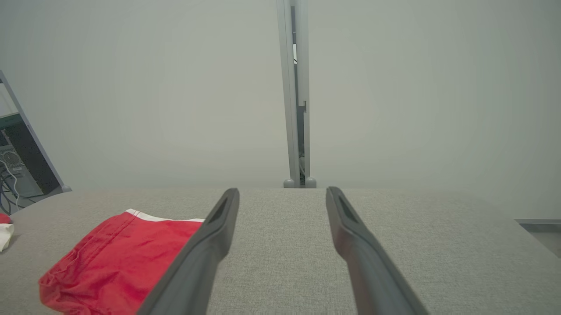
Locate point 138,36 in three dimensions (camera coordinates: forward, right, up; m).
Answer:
(0.609, -0.411, 0.403)

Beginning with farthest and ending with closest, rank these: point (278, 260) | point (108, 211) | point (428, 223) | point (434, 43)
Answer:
point (434, 43) > point (108, 211) > point (428, 223) > point (278, 260)

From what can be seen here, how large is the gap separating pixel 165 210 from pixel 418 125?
0.70 m

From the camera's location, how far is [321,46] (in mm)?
579

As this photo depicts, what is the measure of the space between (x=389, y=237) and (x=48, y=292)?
395mm

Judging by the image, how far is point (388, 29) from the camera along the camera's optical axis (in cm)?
53.8

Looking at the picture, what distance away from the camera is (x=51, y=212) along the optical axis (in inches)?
17.94

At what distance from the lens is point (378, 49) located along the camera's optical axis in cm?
56.2

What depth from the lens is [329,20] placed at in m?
0.55

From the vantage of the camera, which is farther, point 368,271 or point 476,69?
point 476,69

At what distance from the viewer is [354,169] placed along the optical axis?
0.73 meters

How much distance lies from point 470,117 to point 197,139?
84.3 cm

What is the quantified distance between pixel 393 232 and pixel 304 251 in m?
0.14

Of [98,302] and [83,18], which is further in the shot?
[83,18]

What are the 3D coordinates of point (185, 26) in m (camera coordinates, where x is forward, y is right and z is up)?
(0.588, -0.263, 0.415)

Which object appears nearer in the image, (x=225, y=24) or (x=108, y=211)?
(x=108, y=211)

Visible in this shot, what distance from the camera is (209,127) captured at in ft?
2.35

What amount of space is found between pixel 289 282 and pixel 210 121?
0.60 m

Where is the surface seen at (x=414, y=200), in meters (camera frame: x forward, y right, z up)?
(0.405, 0.254, -0.048)

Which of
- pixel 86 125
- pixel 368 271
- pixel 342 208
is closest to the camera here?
pixel 368 271

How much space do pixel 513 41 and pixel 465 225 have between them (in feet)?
1.78

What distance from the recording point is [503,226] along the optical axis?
0.33 meters

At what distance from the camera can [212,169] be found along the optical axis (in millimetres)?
790
